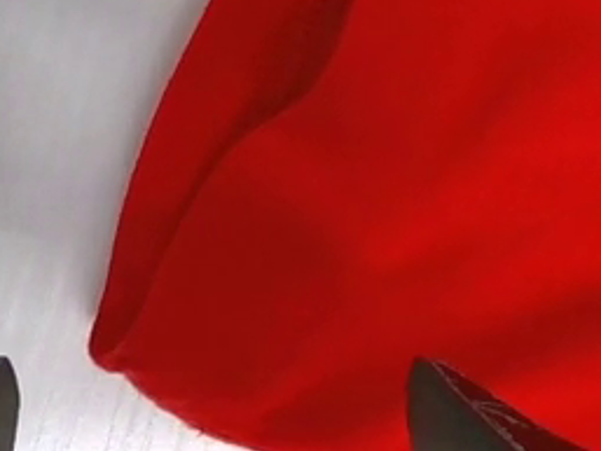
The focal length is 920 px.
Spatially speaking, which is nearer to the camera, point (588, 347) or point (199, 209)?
point (199, 209)

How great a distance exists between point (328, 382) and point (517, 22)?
0.07 metres

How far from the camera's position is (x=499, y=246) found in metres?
0.18

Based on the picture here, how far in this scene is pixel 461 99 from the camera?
165 mm

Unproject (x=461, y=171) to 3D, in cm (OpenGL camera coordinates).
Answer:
(2.9, 1.0, -17.0)

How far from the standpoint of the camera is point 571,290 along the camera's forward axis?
0.597ft

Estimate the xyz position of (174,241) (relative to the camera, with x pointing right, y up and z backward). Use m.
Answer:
(-0.023, -0.003, -0.164)

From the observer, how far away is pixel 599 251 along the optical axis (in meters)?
0.18

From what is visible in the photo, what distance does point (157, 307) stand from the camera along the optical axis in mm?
166

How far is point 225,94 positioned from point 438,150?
0.130 ft

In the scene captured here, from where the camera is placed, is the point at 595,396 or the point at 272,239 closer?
the point at 272,239

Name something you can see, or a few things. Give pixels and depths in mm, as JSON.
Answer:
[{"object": "red t-shirt", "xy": [588, 96], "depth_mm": 169}]

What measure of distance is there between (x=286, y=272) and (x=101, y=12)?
0.06 metres

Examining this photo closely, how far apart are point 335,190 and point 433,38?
31 millimetres

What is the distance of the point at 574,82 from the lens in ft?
0.55

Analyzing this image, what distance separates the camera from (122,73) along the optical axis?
15.7 centimetres

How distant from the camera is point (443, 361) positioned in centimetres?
18.2
